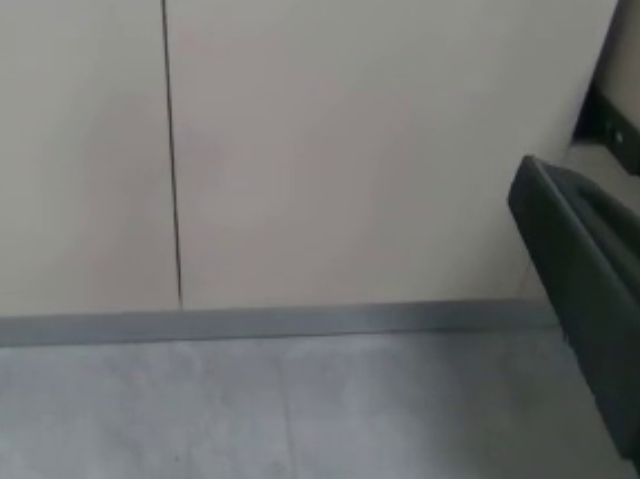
range to the spot at pixel (574,141) ... 32.1 inches
depth reading for the spot at pixel (146,426) ... 34.6 inches
the spot at pixel (228,241) depth value ... 32.5 inches
distance camera to the spot at pixel (166,161) ... 29.0 inches
the spot at pixel (409,206) ↔ the spot at pixel (322,377) distance ... 10.7 inches
the spot at pixel (409,206) camera depth ... 32.7 inches
the spot at pixel (322,377) camera distance ... 37.9 inches
